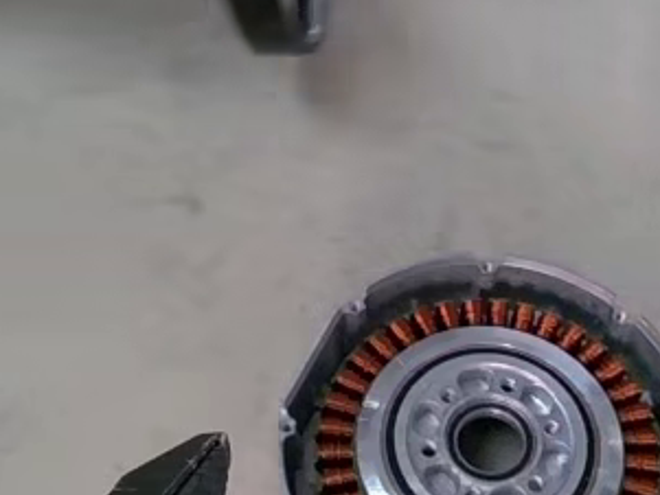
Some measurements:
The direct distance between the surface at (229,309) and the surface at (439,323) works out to 6 cm.
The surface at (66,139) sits 27 cm from the camera.
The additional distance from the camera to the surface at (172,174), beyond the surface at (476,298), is 6 cm.
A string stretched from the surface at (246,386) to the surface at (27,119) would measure 12 cm.
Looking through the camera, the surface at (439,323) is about 20 cm away.
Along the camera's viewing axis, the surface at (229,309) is 23 cm out.
